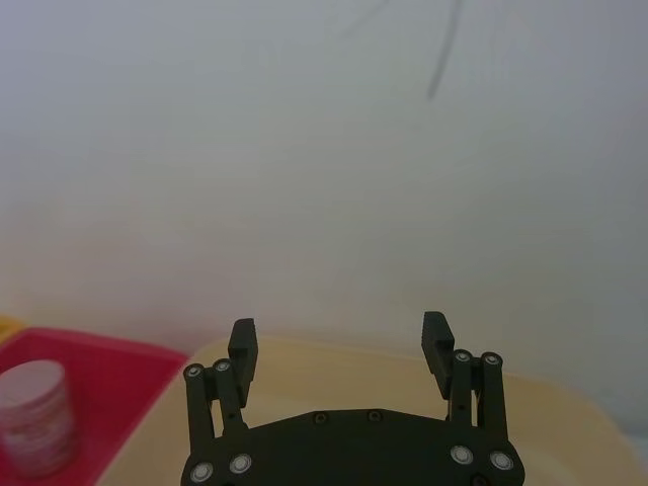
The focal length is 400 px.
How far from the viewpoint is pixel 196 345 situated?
459mm

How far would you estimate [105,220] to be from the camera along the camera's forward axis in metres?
0.412

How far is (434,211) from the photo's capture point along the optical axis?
0.335m

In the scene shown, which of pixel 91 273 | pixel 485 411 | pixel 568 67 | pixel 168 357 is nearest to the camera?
pixel 485 411

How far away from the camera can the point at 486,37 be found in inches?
10.48

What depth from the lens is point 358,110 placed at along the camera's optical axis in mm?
311

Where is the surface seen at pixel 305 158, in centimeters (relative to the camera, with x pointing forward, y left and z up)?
(34.6, 1.8, 7.4)

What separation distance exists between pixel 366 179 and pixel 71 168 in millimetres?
295

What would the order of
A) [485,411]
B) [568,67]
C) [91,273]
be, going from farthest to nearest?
[91,273] > [568,67] > [485,411]

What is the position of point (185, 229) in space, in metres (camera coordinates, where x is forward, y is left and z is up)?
(0.404, 0.142, 0.014)

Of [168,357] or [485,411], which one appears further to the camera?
[168,357]

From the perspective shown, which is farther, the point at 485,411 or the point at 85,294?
the point at 85,294

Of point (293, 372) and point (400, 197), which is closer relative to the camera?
point (400, 197)

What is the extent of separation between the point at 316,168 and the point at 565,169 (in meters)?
0.195

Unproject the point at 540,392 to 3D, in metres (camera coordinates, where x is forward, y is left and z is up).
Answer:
(0.349, -0.190, -0.132)

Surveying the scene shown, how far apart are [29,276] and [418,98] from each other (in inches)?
18.36

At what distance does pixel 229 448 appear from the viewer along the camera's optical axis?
0.345 feet

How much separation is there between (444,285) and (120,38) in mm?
357

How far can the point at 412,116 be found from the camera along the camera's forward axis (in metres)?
0.302

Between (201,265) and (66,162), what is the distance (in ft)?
0.550

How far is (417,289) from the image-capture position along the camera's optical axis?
0.378 meters

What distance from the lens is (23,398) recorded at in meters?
0.285

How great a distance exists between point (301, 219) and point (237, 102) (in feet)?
0.382
